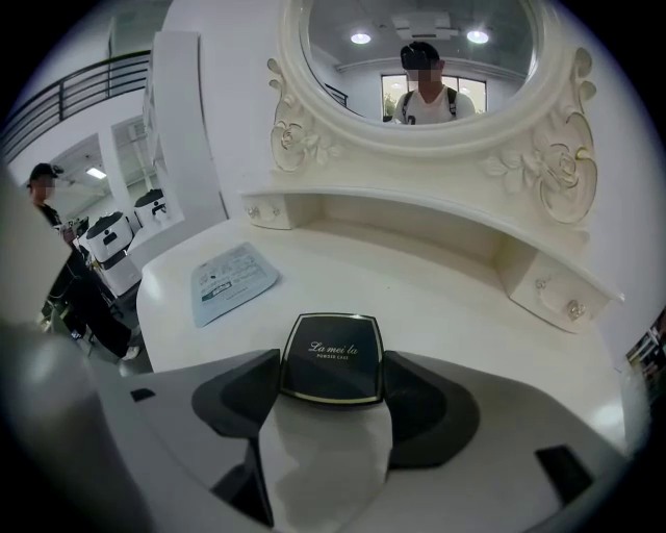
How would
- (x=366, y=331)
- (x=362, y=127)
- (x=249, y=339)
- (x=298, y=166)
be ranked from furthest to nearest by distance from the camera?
1. (x=298, y=166)
2. (x=362, y=127)
3. (x=249, y=339)
4. (x=366, y=331)

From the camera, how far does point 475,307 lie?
0.14 meters

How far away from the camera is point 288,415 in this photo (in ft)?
0.27

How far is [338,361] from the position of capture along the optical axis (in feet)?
0.30

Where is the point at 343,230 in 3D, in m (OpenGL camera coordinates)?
(0.026, 0.082, -0.305)

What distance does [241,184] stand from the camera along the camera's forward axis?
60.1 cm

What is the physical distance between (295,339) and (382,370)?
0.06 meters

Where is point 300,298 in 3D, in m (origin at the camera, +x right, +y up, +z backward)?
(-0.034, -0.029, -0.170)

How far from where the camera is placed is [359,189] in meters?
0.19

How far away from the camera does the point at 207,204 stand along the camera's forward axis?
2.404 feet

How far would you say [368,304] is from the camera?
0.16 m

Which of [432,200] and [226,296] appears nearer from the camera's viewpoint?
[432,200]

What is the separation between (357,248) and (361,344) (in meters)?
0.18

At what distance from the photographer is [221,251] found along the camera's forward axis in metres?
0.27

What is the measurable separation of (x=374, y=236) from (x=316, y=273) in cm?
13.9

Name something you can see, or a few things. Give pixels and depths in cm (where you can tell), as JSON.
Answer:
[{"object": "black compact", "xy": [333, 349], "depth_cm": 9.6}, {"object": "oval mirror", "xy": [427, 74]}]

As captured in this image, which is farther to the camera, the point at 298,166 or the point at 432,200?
the point at 298,166

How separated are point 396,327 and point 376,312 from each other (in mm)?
25
